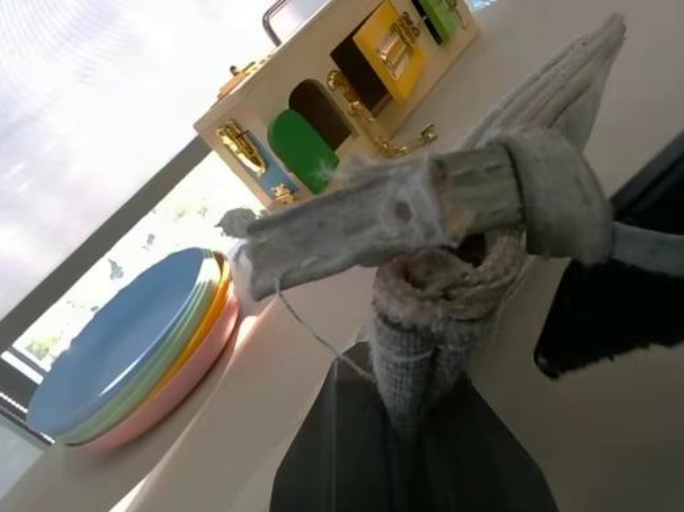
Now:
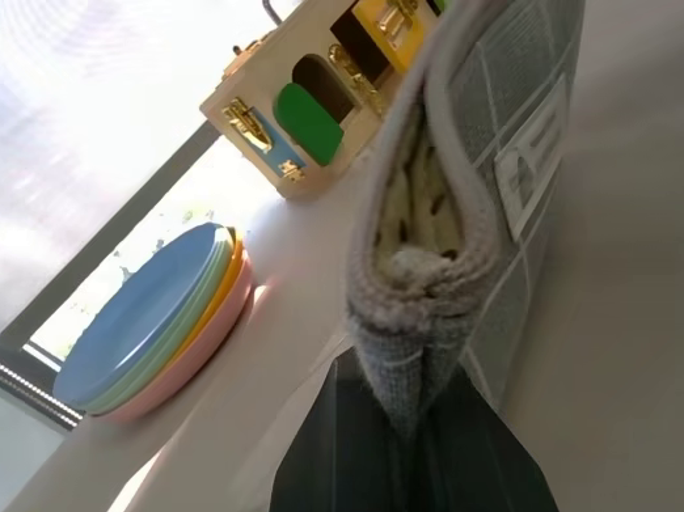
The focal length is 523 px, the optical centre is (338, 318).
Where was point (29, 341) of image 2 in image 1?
[10, 348]
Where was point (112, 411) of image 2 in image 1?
[87, 442]
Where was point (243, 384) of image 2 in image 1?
[224, 425]
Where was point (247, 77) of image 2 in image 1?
[243, 99]
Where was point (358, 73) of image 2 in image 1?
[356, 101]
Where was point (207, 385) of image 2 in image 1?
[188, 421]
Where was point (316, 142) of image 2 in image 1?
[310, 168]
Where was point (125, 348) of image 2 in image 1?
[105, 373]
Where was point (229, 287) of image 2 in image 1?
[215, 318]
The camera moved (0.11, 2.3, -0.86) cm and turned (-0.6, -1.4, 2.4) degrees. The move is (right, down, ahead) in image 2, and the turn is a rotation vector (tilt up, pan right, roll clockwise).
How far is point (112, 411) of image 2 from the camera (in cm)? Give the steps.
Same point in image 1: (87, 442)
Lens distortion: small
Without the rotation = (87, 442) rotated by (0.6, 1.4, -2.4) degrees = (108, 445)
Parallax in y = 445 - 411 = 34 px
Pixels from centre = 445 - 318 = 127 px
Depth = (focal length * move down - pixels from centre * move ahead) / parallax = (523 * 2.3 - 127 * (-0.86)) / 34 = (1202.9 - (-109.22)) / 34 = 1312.12 / 34 = 38.6 cm
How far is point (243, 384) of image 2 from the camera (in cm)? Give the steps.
Same point in image 1: (224, 425)
Lens distortion: small
Without the rotation = (224, 425) rotated by (0.6, 1.4, -2.4) degrees = (242, 423)
Parallax in y = 423 - 384 = 39 px
Pixels from centre = 423 - 318 = 105 px
Depth = (focal length * move down - pixels from centre * move ahead) / parallax = (523 * 2.3 - 105 * (-0.86)) / 39 = (1202.9 - (-90.3)) / 39 = 1293.2 / 39 = 33.2 cm
